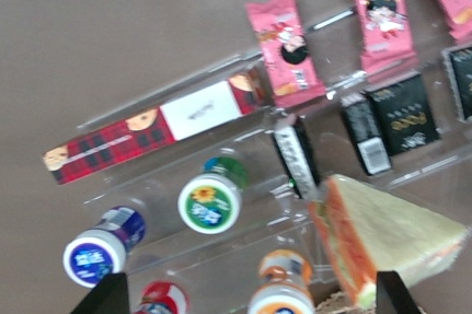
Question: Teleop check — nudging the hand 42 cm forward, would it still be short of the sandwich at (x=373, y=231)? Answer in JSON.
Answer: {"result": false}

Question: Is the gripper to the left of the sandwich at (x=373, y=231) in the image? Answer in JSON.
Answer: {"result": true}

